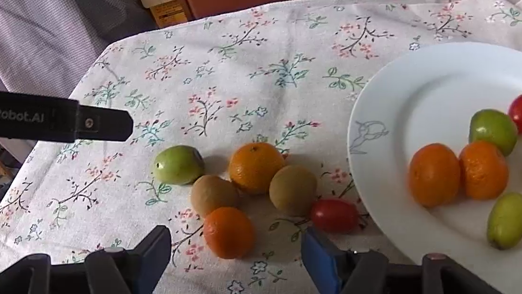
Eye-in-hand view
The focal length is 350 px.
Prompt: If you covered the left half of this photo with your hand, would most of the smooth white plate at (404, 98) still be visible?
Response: yes

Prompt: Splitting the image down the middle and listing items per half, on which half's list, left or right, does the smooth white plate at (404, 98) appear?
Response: right

